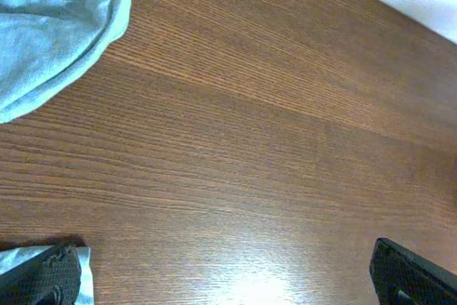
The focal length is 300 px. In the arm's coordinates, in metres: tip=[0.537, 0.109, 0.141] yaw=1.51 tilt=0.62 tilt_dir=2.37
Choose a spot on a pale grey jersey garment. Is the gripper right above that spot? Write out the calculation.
Pale grey jersey garment: at (23, 33)
Going straight down, the gripper lands at: (142, 192)
Gap right in the picture: about -0.075 m
Gap up in the picture: about 0.100 m
Picture right, in the arm's axes = (cos(yaw), sin(yaw)) = (cos(1.51), sin(1.51)) = (0.061, 0.998)
Picture up, in the arm's axes = (-sin(yaw), cos(yaw)) = (-0.998, 0.061)
Move = gap right * picture right + gap up * picture up = -0.075 * (0.061, 0.998) + 0.100 * (-0.998, 0.061) = (-0.104, -0.069) m
Target = tip + move = (0.537, 0.109) + (-0.104, -0.069) = (0.433, 0.040) m
Length of the move = sqrt((-0.104)^2 + (-0.069)^2) = 0.125 m
Lined up (within 0.02 m)? 0.125 >= 0.02, so no
